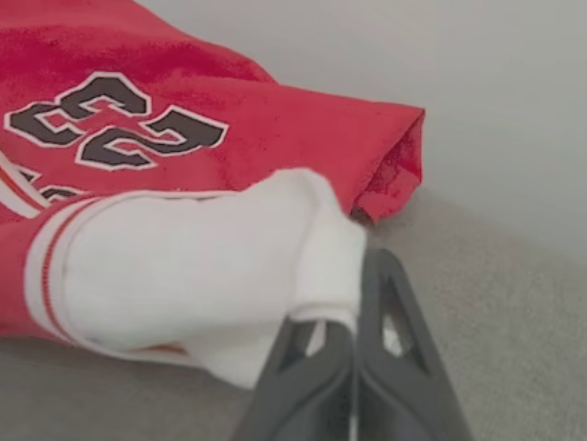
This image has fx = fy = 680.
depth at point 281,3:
50.4 cm.
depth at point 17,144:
34.8 cm.
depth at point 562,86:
43.7 cm.
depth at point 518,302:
31.7 cm.
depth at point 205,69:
43.2 cm.
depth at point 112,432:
24.5 cm.
